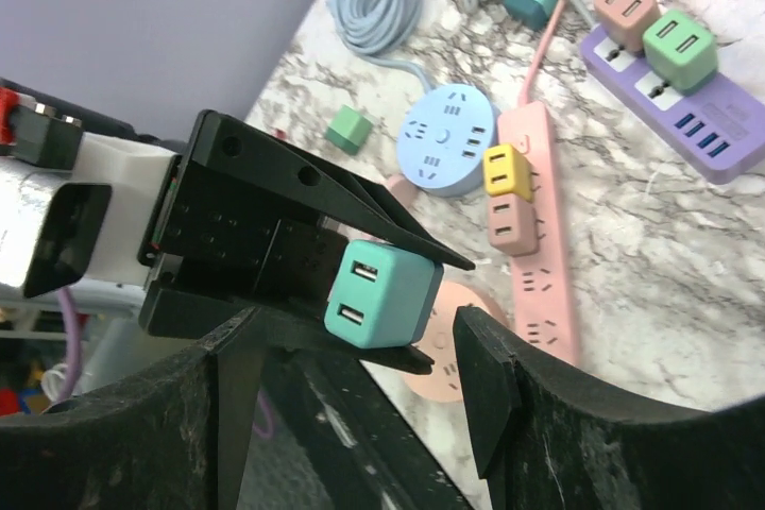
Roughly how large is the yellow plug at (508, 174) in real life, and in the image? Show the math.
Physical size ≈ 4.0 cm
Opposite edges: (508, 143), (508, 193)
Apparent size = 193 - 143 = 50 px
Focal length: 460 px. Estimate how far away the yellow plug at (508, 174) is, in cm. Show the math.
Depth = focal length × physical size / apparent size = 460 × 4.0 / 50 = 36.8 cm
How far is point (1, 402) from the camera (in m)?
2.13
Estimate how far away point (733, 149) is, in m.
0.31
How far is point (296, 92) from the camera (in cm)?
64.6
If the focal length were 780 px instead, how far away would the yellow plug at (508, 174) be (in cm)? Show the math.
Depth = focal length × physical size / apparent size = 780 × 4.0 / 50 = 62.4 cm
